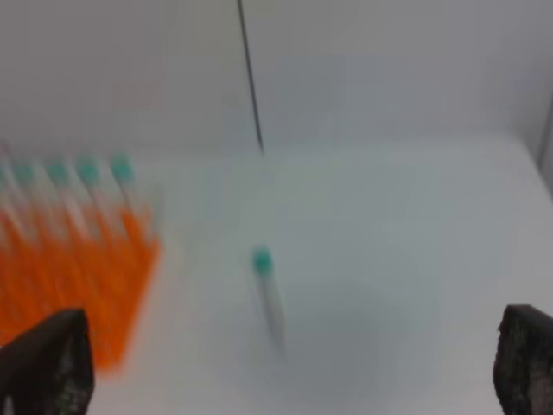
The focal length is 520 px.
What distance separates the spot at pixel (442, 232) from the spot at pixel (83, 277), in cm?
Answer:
Around 38cm, point to point.
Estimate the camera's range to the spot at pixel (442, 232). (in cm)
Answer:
I'd estimate 58cm.
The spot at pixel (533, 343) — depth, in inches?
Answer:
Approximately 4in.
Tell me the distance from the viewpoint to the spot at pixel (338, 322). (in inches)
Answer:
Roughly 19in from the viewpoint.
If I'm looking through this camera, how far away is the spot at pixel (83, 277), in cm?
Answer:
I'd estimate 52cm.
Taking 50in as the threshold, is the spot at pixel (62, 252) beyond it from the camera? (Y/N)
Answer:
N.
